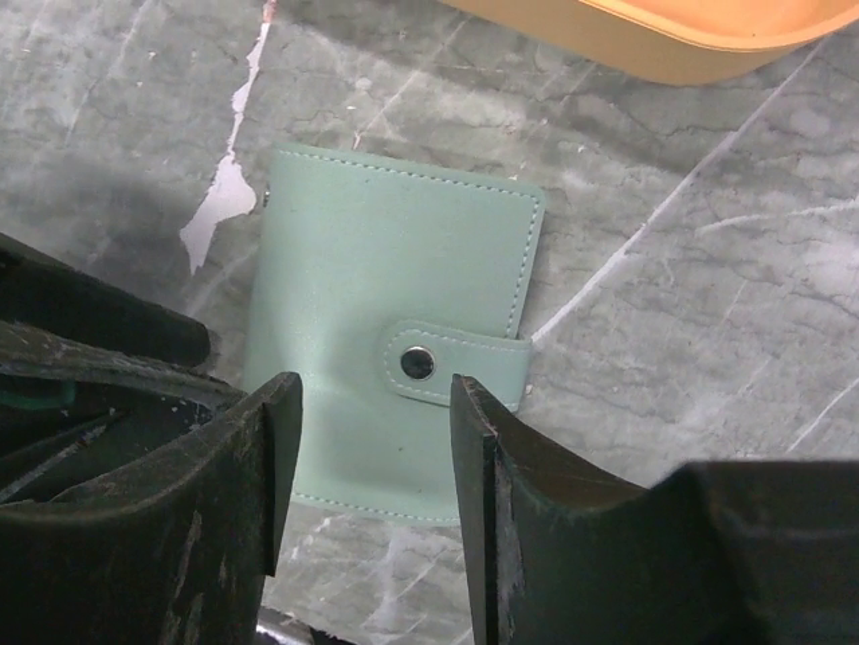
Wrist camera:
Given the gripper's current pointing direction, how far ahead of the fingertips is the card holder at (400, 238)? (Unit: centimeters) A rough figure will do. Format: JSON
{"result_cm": 4}

